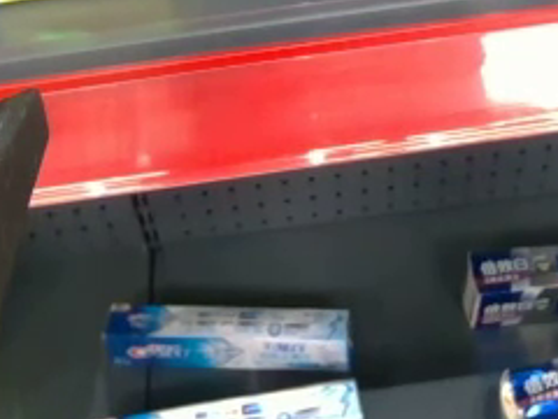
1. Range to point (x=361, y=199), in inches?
27.7 inches.
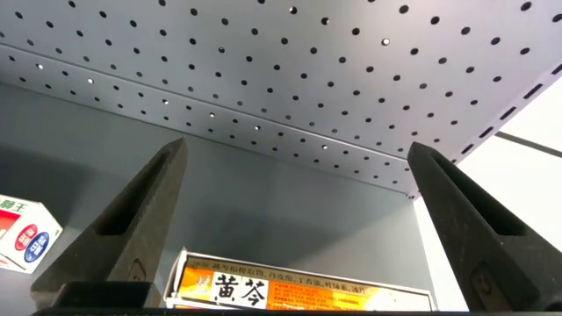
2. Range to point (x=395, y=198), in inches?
13.2 inches.
